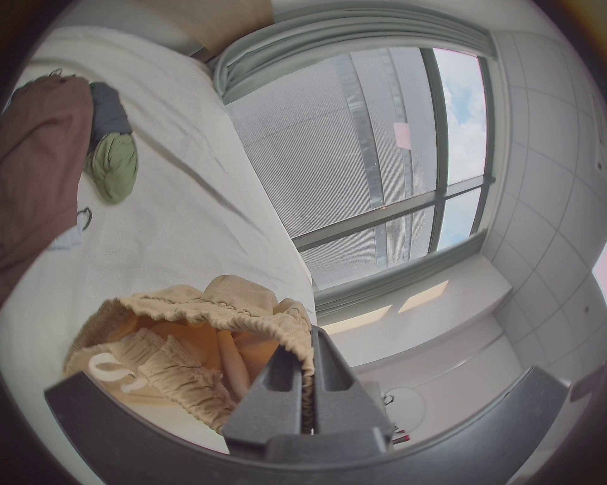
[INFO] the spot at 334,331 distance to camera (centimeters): 192
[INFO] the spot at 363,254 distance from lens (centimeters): 171
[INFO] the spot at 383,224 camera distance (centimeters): 150
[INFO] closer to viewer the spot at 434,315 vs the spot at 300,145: spot at 300,145
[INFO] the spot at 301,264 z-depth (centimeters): 149
